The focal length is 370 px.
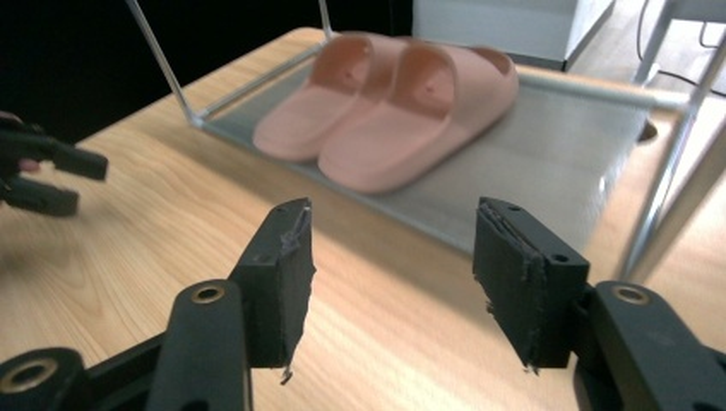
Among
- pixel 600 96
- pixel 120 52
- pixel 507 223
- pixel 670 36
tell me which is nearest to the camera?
pixel 507 223

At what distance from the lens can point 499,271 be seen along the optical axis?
86 mm

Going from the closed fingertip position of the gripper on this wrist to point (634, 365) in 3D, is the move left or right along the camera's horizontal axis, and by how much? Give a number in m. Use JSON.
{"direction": "right", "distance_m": 0.028}

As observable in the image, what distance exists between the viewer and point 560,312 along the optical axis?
71 millimetres

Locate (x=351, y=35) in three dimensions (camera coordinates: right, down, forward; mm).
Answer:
(-11, -181, 397)

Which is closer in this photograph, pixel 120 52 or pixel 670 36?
pixel 120 52

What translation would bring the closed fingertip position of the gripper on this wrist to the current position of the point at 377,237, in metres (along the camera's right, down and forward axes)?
(0.004, 0.019, 0.189)

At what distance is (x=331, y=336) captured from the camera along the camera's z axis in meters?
0.246

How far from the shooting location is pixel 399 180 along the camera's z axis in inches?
12.55

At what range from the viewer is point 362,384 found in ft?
0.729

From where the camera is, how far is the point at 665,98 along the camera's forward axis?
14.37 inches

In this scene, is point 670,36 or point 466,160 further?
point 670,36

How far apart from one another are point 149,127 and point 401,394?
45.9 cm

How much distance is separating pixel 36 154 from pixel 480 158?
38.2cm

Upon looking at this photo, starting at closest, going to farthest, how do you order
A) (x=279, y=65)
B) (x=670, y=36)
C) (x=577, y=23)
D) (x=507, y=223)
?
(x=507, y=223)
(x=279, y=65)
(x=577, y=23)
(x=670, y=36)

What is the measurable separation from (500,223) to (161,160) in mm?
435

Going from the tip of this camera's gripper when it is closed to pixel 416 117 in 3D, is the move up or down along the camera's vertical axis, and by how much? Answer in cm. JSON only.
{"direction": "up", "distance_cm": 9.1}

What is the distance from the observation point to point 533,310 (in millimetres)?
74

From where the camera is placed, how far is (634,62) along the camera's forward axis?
1594mm

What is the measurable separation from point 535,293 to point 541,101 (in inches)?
14.94

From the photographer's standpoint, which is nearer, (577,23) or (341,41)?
(341,41)

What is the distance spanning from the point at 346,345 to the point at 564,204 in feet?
0.655

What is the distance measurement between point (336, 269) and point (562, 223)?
0.175m

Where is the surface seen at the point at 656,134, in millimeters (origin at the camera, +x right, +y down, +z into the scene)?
(269, -65, 338)

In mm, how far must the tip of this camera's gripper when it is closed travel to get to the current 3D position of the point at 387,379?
147

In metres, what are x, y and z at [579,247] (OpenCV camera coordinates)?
(0.155, 0.030, 0.264)

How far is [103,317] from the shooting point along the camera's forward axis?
0.283m
